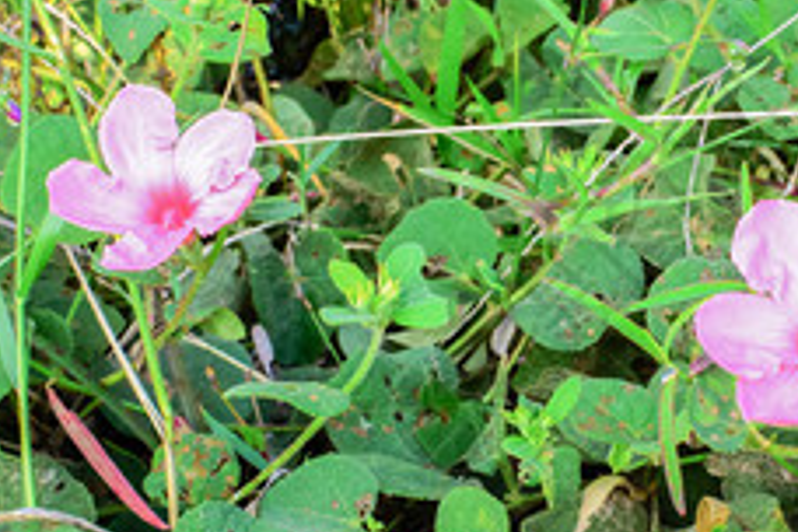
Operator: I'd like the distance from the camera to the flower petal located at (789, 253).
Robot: approx. 45.9 centimeters
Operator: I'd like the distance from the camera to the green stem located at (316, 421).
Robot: approx. 51.3 centimeters
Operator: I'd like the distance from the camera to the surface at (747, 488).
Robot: approx. 53.8 centimeters
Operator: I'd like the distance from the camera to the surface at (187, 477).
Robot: approx. 51.6 centimeters
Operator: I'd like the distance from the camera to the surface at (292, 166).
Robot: approx. 64.4 centimeters
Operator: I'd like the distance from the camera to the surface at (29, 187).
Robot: approx. 54.3 centimeters
